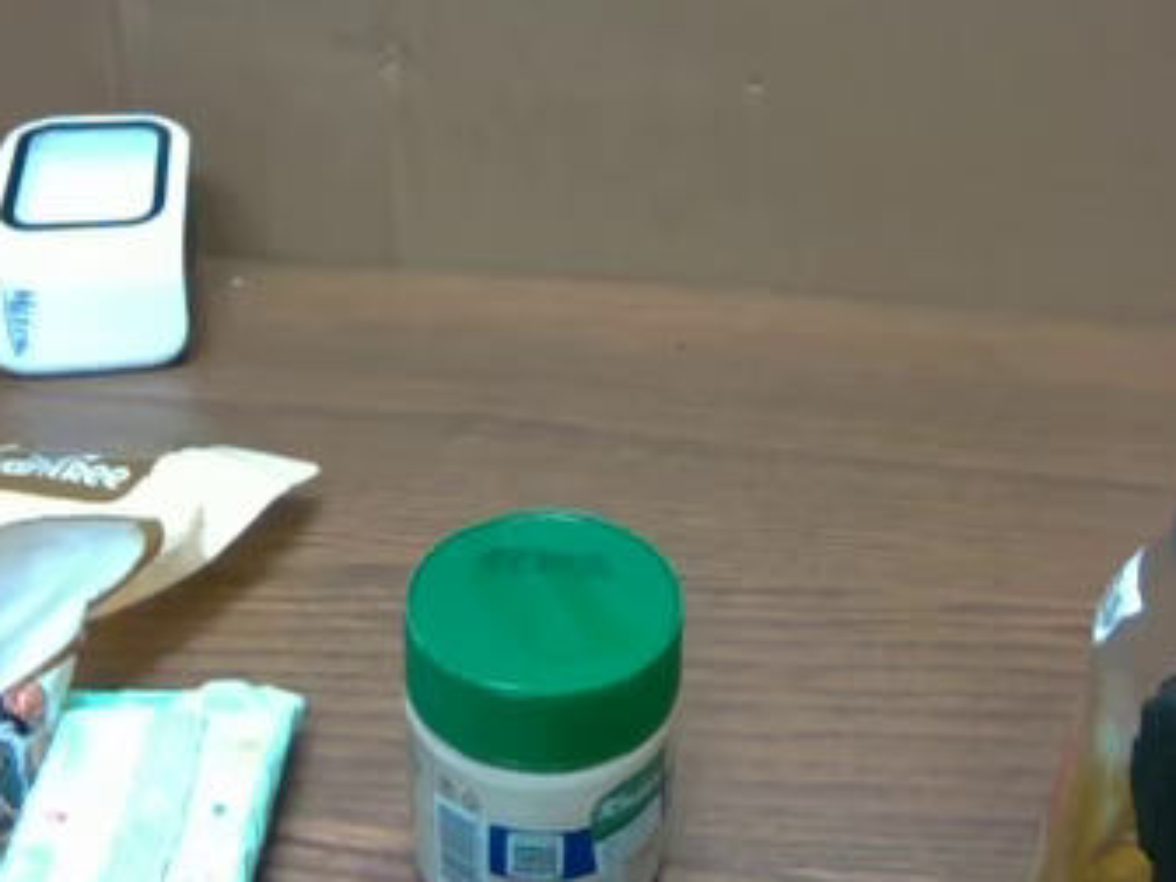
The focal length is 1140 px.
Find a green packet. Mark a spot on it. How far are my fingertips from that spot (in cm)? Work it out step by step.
Where the fingertips would meet: at (589, 731), depth ≈ 9.5 cm
Green packet: at (138, 831), depth ≈ 27.2 cm
Forward = object depth − fingertip depth = 27.2 − 9.5 = 17.7 cm
Right of the fingertips ≈ -10.9 cm
Down from the fingertips ≈ 9.0 cm
Total distance = √(forward² + right² + down²) = √(17.7² + (-10.9)² + 9.0²) = 22.7 cm
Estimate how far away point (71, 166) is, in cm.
54.3
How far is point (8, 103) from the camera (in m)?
0.637
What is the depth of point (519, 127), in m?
0.607
